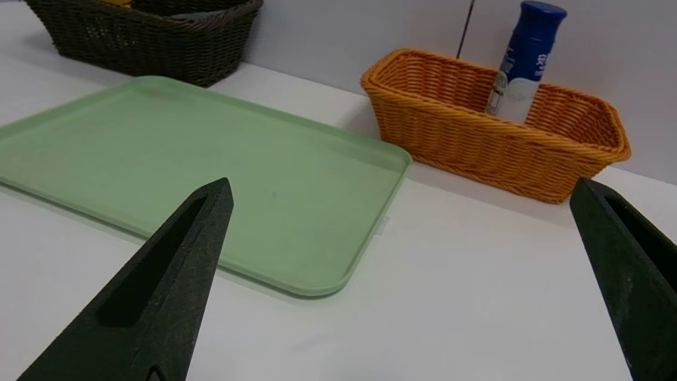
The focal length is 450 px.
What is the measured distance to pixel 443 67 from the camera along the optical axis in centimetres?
61.2

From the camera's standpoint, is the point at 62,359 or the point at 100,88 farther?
the point at 100,88

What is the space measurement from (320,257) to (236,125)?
0.242 m

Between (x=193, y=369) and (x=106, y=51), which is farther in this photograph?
(x=106, y=51)

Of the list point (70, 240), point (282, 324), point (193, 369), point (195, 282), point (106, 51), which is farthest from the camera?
point (106, 51)

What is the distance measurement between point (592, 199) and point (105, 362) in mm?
105

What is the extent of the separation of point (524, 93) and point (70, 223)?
1.511ft

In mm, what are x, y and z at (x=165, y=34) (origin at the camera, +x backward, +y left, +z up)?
(-552, 207, 187)

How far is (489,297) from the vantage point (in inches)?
13.86

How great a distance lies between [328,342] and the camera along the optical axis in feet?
0.978

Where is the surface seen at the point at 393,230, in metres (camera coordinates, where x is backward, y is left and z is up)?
(-0.411, -0.051, -0.037)

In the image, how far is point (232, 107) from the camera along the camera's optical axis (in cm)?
57.6

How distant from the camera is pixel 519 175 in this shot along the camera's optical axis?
482 millimetres

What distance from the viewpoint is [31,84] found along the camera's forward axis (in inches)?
22.13

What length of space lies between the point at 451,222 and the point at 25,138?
1.418 ft

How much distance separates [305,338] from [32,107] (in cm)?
43.3

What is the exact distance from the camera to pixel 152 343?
0.074 metres

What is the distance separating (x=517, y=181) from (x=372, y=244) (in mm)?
205

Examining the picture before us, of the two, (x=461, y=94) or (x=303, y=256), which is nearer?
(x=303, y=256)

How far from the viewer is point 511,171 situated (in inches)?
18.93

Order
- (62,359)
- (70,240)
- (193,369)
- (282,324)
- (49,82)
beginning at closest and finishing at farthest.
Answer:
(62,359) → (193,369) → (282,324) → (70,240) → (49,82)

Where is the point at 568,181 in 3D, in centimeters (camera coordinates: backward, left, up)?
(-46.0, -24.5, 1.0)

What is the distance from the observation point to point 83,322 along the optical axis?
73 millimetres
